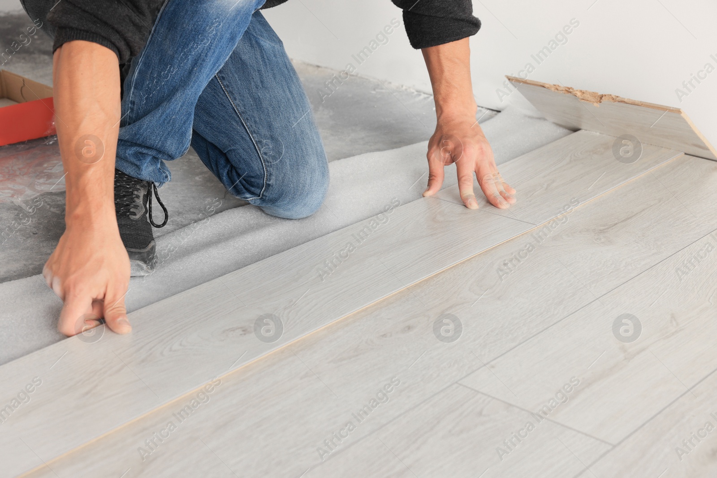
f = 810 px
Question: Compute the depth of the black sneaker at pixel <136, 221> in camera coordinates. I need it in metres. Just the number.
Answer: 1.262

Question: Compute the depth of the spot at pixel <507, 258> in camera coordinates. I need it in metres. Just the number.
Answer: 1.238

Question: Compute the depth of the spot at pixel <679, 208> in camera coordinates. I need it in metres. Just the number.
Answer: 1.367

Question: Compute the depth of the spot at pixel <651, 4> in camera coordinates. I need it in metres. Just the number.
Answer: 1.514

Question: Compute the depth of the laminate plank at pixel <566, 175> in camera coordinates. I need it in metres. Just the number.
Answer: 1.499

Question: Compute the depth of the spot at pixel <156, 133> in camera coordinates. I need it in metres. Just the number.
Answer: 1.229

